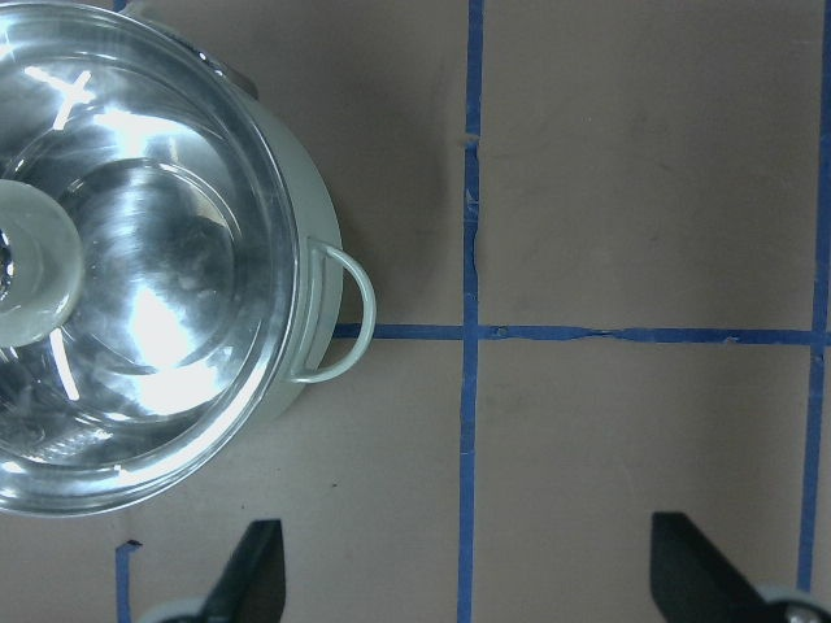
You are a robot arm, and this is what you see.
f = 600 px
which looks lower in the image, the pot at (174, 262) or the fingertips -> The fingertips are lower in the image.
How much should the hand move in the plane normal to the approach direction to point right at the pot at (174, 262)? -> The sideways and vertical offset from the gripper's axis to the pot at (174, 262) is 0.158 m left and 0.069 m up.
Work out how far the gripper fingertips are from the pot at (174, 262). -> Measured from the fingertips, the pot at (174, 262) is 0.269 m away.
